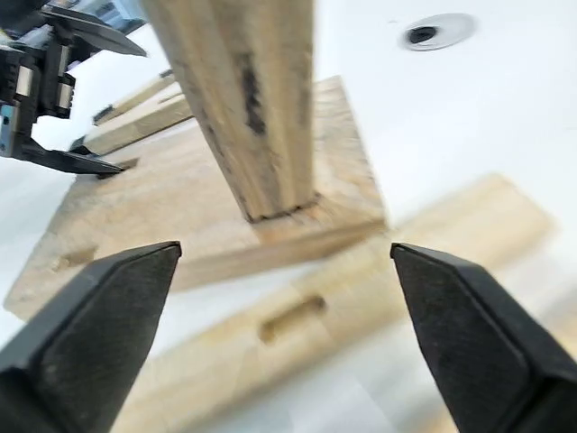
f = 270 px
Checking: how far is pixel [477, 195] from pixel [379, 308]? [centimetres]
The distance is about 6.9 centimetres.
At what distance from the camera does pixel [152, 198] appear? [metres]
Its depth is about 0.181 metres.
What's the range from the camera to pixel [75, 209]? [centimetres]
Approximately 20.3 centimetres.
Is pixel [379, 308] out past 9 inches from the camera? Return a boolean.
false
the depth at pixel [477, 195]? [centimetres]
I'd say 12.3 centimetres.
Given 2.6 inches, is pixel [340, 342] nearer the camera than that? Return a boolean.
false
